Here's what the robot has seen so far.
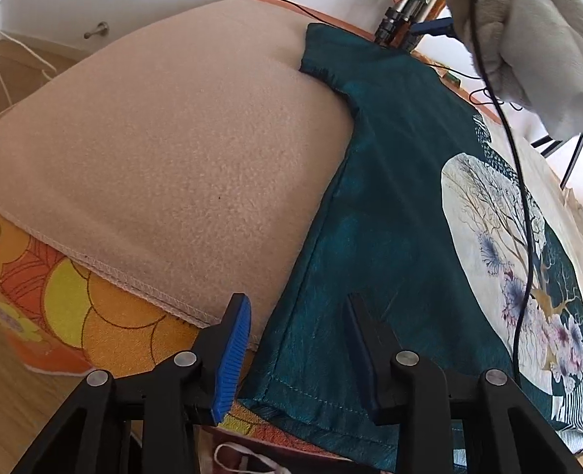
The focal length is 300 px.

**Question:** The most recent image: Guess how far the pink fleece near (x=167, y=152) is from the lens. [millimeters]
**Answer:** 158

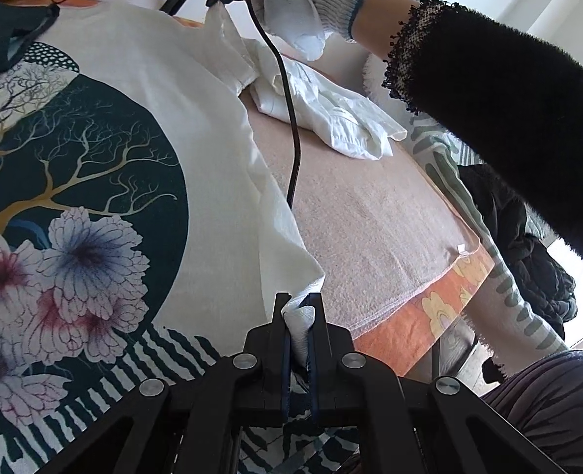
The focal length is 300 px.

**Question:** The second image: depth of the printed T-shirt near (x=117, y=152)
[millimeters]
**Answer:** 159

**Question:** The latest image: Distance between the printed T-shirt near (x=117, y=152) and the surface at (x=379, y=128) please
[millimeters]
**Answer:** 352

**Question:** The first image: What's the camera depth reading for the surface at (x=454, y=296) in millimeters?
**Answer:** 159

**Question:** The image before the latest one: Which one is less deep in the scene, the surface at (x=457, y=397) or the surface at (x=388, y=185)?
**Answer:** surface at (x=457, y=397)

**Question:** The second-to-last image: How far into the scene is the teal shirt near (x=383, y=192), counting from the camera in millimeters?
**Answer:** 184

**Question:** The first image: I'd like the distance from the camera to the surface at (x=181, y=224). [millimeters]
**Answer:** 138

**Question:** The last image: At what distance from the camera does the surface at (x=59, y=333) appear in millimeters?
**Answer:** 87

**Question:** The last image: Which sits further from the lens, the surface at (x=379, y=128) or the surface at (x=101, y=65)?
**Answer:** surface at (x=379, y=128)

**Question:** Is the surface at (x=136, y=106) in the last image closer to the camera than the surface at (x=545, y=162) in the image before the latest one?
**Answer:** yes

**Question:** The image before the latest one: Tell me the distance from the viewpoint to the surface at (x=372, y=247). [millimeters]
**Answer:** 158

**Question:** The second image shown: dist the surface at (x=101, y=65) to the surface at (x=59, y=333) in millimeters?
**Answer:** 238

